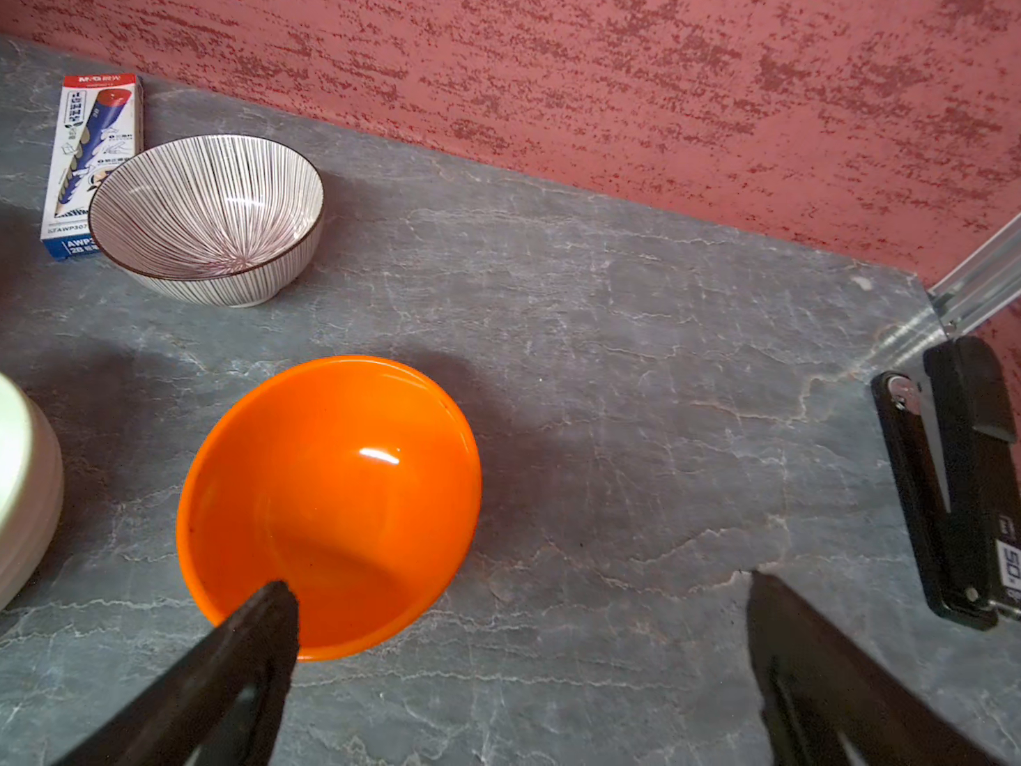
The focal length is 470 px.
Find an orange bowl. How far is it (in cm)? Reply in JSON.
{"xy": [334, 477], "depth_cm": 22.6}
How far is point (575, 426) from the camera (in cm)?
28.2
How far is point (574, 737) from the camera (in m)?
0.196
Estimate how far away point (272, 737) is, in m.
0.088
